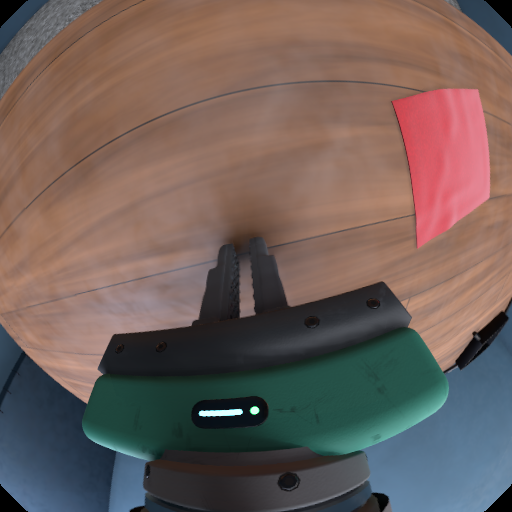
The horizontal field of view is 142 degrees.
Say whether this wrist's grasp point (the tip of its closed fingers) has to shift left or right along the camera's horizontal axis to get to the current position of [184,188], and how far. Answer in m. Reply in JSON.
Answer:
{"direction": "left", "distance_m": 0.038}

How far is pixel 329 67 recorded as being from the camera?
88 millimetres

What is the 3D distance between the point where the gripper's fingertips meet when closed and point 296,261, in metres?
0.04

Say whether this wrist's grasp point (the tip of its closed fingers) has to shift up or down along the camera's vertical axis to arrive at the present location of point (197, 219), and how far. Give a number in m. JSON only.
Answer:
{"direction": "up", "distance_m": 0.022}

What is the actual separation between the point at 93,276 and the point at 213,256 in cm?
12.5

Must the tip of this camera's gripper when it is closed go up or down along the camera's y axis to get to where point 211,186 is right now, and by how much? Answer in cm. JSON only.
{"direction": "up", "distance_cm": 4.2}

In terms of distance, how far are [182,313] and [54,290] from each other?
0.564 ft

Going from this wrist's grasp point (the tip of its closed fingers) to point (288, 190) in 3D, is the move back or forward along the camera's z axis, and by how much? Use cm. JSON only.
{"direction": "back", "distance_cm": 2.1}

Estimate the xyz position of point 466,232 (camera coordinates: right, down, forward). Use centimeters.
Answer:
(25.9, -2.9, 15.9)

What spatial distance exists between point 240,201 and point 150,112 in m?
0.09

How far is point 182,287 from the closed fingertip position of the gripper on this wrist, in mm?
62

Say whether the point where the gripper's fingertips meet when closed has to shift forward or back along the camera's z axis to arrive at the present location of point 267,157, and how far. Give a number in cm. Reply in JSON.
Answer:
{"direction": "back", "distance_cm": 3.3}

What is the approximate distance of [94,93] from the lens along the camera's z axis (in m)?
0.08

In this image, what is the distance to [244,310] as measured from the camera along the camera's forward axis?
0.18 m

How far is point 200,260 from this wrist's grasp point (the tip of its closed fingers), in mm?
34

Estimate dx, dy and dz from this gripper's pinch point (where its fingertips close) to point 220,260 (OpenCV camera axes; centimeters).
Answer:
(-1.4, 0.6, -2.3)

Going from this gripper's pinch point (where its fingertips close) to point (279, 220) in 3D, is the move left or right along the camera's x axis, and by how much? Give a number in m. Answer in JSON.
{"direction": "right", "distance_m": 0.025}

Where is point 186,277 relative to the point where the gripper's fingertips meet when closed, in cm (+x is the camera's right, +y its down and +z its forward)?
(-4.8, 2.0, 0.8)

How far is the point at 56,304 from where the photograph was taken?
170 millimetres

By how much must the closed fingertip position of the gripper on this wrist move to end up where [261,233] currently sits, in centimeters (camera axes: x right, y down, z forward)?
(1.3, -1.3, -0.7)
